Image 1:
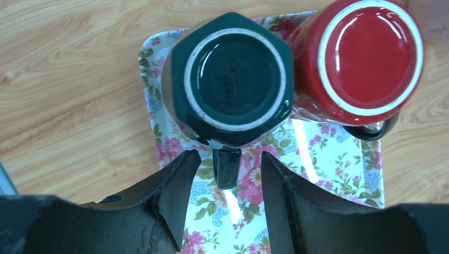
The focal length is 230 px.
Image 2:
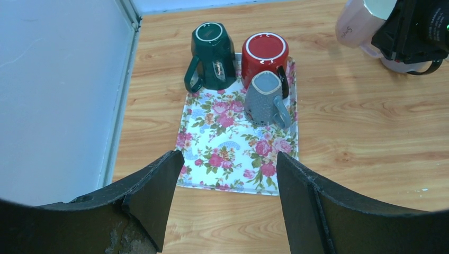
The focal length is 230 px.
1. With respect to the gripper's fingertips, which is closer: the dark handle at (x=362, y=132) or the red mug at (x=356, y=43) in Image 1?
the red mug
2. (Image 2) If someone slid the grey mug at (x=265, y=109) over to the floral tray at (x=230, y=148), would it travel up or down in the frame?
down
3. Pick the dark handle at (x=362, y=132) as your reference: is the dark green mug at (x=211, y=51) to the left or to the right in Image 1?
left
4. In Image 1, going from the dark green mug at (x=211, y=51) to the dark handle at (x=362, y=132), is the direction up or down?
down
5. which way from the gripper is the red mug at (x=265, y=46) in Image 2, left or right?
right
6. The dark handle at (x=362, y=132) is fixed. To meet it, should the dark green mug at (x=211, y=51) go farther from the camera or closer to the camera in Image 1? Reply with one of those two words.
farther
